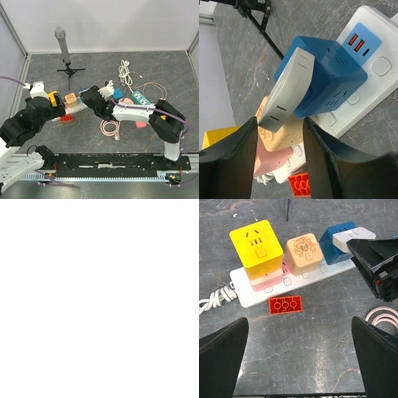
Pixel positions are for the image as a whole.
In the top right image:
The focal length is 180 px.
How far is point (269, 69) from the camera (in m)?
0.367
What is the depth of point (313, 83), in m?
0.155
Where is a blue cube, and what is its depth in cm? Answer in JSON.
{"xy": [330, 70], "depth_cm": 14.6}
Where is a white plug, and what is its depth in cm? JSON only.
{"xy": [289, 89], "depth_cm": 11.7}
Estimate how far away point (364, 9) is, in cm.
17.3
